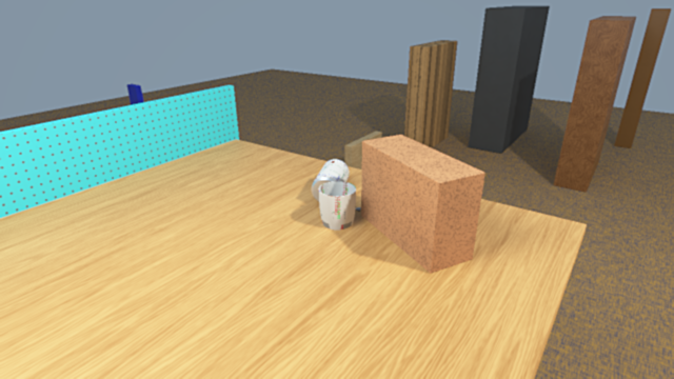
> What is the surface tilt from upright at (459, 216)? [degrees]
0
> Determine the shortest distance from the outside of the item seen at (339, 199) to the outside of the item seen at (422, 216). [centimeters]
2.0
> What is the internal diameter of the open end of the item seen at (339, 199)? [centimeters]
7.2
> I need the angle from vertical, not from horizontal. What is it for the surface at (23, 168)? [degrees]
0
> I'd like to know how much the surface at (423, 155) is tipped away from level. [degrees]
0
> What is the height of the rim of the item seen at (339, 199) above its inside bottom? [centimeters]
7.3
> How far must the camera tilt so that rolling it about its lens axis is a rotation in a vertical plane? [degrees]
24
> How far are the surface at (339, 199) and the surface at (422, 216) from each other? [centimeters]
18.0
